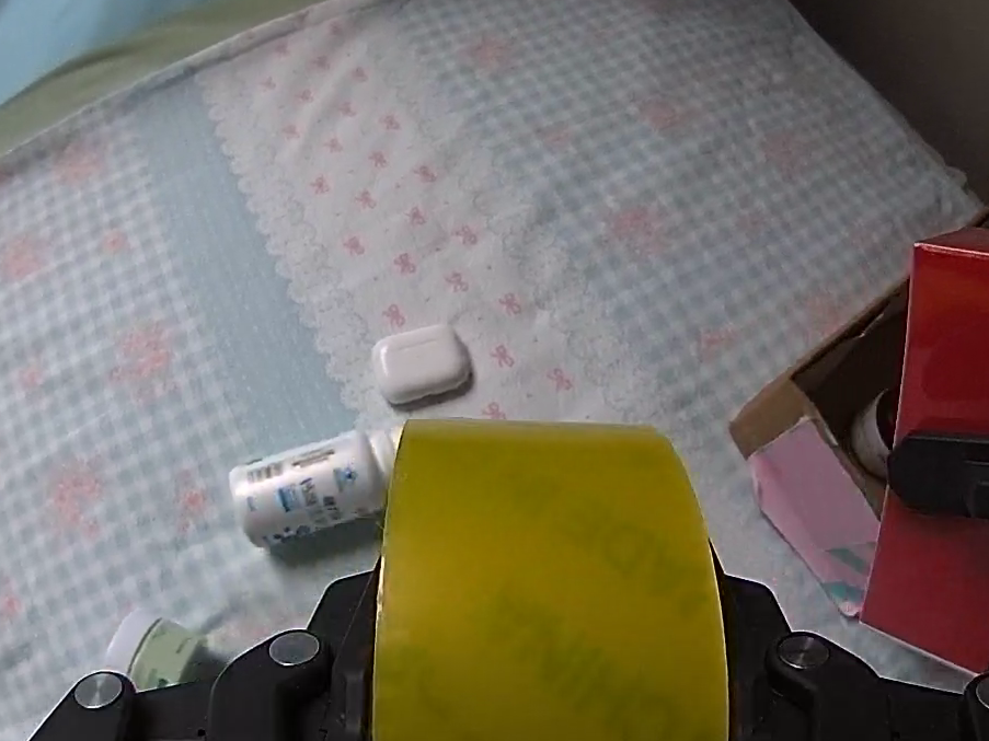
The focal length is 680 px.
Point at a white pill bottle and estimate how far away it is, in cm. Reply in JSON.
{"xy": [306, 489], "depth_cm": 34.5}
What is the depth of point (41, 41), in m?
0.599
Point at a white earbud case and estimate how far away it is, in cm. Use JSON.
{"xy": [423, 366], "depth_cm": 41.2}
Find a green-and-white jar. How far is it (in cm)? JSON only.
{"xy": [158, 648], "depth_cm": 28.6}
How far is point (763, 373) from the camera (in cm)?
45.7
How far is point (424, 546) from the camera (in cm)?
7.9
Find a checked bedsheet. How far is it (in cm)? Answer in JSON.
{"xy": [37, 342], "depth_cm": 38.7}
